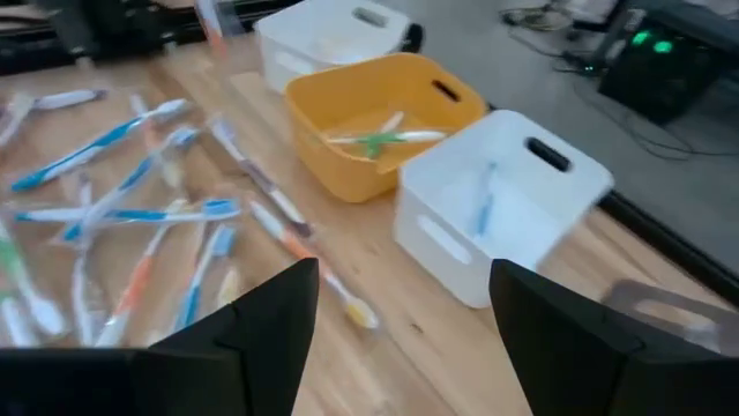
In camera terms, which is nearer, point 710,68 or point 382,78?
point 382,78

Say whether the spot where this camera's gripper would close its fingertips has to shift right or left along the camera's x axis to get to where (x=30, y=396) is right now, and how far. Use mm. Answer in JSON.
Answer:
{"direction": "left", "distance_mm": 44}

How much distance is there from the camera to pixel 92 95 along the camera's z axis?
442mm

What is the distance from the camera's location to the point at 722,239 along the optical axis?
178.3 cm

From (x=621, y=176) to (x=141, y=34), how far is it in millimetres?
2214

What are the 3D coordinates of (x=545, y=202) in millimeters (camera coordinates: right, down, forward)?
(202, -8, 429)

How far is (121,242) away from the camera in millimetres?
326

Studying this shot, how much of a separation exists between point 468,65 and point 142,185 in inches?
98.23

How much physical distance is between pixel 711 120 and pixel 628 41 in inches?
32.54

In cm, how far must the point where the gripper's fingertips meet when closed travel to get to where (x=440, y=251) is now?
22.4

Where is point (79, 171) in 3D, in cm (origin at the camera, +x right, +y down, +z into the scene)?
(-28.9, -3.8, 37.0)

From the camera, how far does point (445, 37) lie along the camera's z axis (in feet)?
8.934

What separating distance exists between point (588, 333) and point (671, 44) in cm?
295.6

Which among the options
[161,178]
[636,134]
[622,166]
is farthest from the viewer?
[636,134]

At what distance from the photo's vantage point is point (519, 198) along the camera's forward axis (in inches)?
17.32

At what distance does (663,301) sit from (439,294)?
0.174 metres

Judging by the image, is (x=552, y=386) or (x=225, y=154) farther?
(x=225, y=154)

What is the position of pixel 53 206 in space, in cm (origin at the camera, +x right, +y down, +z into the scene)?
(-28.9, -0.3, 34.0)

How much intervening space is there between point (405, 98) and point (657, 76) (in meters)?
2.609

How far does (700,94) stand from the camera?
2.254m

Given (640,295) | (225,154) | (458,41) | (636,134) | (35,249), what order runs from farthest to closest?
(458,41), (636,134), (225,154), (35,249), (640,295)

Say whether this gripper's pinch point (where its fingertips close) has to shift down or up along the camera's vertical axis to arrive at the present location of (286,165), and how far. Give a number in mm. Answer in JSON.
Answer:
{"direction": "up", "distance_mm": 68}

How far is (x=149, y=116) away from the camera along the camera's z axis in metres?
0.422

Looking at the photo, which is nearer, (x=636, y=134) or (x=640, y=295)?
(x=640, y=295)

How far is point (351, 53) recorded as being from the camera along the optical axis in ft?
1.876

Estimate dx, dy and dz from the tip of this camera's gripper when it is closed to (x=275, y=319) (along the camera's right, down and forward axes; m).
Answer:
(-0.029, 0.002, -0.037)

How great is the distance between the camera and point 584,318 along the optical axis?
70 millimetres
